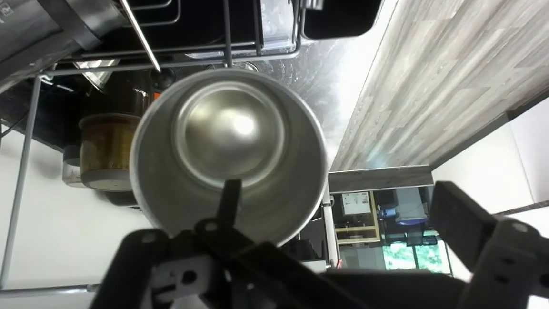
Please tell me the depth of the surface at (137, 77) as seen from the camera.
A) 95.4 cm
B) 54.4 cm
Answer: B
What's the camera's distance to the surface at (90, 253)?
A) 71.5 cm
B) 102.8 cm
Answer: A
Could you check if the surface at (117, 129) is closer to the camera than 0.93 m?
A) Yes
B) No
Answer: A
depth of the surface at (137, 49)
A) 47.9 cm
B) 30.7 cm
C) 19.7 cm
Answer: B
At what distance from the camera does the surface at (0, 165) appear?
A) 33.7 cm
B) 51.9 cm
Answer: B
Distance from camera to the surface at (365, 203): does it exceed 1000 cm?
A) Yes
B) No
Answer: B
